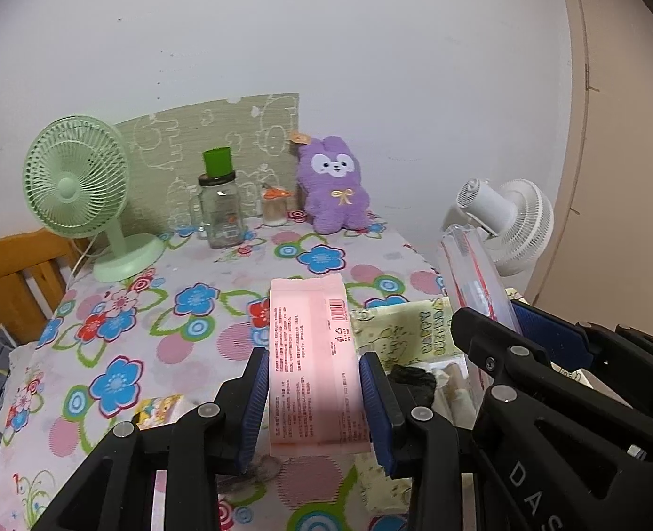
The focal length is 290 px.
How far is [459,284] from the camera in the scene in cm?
13.4

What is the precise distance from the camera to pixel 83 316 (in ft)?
1.193

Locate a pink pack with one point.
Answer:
(317, 368)

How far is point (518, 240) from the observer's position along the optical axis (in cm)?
62.1

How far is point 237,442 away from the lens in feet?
0.209

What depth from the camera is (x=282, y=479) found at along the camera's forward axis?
199 millimetres

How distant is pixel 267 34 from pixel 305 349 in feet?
2.102

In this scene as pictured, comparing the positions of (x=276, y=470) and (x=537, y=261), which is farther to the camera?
(x=537, y=261)

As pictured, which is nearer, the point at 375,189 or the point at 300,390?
the point at 300,390

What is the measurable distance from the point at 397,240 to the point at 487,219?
1.005 feet

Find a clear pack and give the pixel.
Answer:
(474, 274)

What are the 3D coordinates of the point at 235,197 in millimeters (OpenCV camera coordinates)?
(-167, -128, 513)

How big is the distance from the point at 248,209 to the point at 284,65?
0.350 meters

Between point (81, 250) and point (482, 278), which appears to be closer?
point (482, 278)

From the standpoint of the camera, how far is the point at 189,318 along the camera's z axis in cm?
37.2

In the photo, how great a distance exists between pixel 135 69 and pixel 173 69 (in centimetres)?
9.0

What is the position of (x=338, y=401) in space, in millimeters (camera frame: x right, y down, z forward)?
(5, 53, 105)

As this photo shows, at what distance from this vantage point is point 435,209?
820mm

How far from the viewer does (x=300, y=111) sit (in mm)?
581
